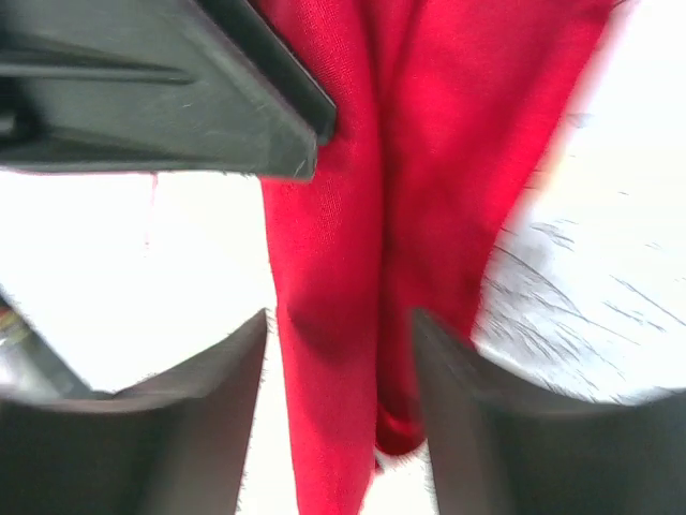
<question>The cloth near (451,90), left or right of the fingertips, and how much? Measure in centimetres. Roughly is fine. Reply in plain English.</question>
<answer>4 cm to the right, roughly.</answer>
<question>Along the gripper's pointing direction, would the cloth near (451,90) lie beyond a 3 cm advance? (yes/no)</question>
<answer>yes</answer>
